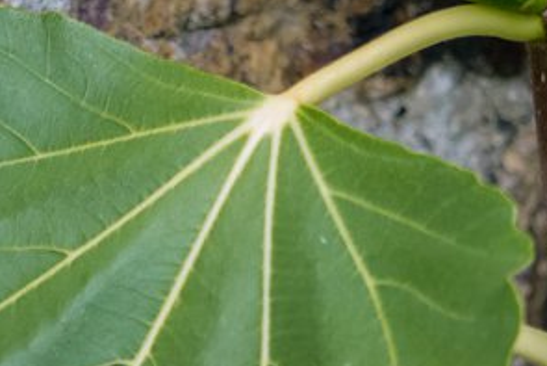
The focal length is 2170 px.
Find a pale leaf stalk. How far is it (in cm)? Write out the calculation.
Pixel: (414, 43)
Edges: (282, 93), (538, 15)
Size in pixels = √((538 − 282)² + (93 − 15)²) = 268 px
Real size ≈ 5.2 cm
Distance from the camera = focal length × real size ÷ size in pixels = 2170 × 5.2 ÷ 268 = 42.1 cm
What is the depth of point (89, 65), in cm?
43.6
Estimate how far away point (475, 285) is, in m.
0.400
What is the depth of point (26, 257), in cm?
42.6
